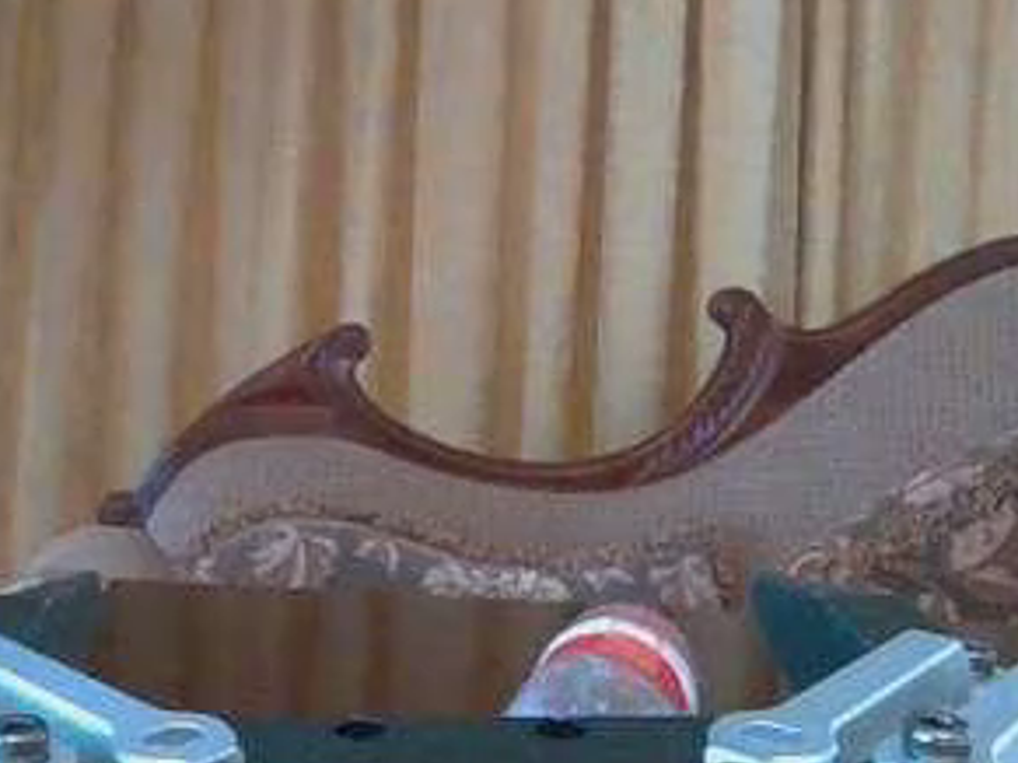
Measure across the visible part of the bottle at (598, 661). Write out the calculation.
Actual size ≈ 6.1 cm
Edges: (536, 661), (690, 661)
Apparent size = 690 - 536 = 154 px
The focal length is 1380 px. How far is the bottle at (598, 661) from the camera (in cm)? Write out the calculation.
Distance = focal length × actual size / apparent size = 1380 × 6.1 / 154 = 54.7 cm
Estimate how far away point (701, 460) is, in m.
1.96
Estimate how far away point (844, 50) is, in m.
2.49
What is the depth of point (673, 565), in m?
1.78
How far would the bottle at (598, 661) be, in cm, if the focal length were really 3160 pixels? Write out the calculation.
Distance = focal length × actual size / apparent size = 3160 × 6.1 / 154 = 125.2 cm
